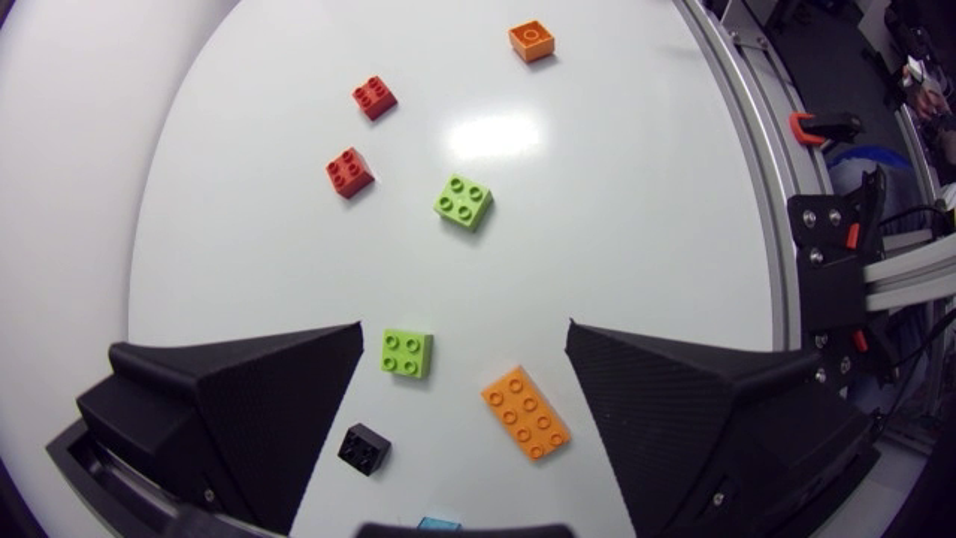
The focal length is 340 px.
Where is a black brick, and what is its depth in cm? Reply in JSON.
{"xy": [363, 446], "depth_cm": 21.9}
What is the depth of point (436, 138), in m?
0.28
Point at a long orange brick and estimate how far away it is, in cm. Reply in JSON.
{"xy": [525, 411], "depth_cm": 20.0}
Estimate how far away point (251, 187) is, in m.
0.33
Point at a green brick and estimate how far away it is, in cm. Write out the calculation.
Pixel: (407, 351)
Edge pixels: (383, 351), (431, 357)
Size in the image = √((431 - 383)² + (357 - 351)²) = 48 px
Real size ≈ 3.4 cm
Distance = focal length · real size / size in the image = 340 · 3.4 / 48 = 24.1 cm
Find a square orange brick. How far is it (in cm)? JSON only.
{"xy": [532, 39], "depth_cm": 26.2}
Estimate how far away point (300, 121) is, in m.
0.33
